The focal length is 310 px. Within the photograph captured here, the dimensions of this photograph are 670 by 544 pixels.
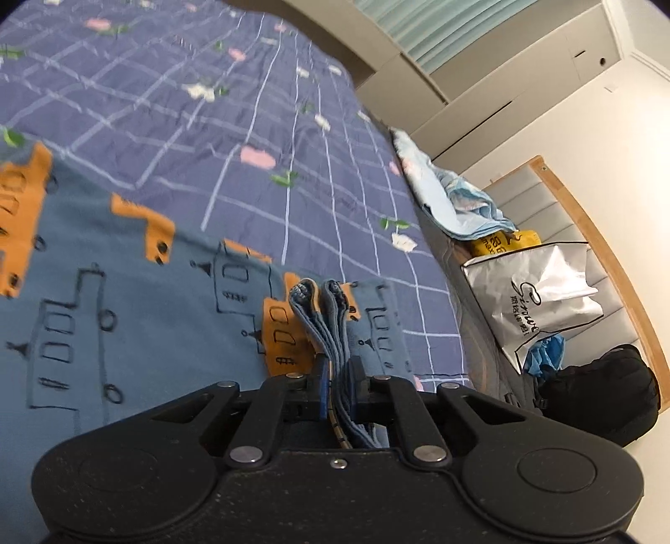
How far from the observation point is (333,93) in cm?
68.2

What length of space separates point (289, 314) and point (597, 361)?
3.313 feet

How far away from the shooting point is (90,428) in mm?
92

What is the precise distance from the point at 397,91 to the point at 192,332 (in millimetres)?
1857

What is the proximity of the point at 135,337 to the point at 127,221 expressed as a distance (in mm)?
69

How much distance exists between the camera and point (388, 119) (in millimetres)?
1697

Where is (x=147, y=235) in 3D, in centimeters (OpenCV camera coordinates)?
(-11.2, -3.1, 15.7)

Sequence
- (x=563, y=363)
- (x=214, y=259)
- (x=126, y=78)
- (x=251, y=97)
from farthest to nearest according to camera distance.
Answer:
(x=563, y=363), (x=251, y=97), (x=126, y=78), (x=214, y=259)

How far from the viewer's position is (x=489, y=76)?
1453 mm

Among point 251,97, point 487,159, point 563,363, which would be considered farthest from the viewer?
point 487,159

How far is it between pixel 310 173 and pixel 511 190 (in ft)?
5.07

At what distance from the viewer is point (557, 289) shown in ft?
2.09

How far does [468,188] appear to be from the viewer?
1.03m

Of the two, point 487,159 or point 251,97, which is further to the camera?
point 487,159

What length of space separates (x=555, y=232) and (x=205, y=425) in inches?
64.53

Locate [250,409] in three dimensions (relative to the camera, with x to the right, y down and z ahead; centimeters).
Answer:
(-2.5, 3.3, 7.9)

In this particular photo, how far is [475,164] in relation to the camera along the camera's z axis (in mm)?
2029

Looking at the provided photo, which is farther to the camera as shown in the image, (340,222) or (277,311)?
(340,222)

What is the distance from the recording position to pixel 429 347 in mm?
353

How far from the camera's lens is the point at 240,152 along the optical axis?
10.85 inches

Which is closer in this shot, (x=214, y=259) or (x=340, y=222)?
(x=214, y=259)

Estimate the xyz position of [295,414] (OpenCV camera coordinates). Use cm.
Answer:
(-1.5, 4.1, 9.7)

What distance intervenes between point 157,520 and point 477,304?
80.5 centimetres
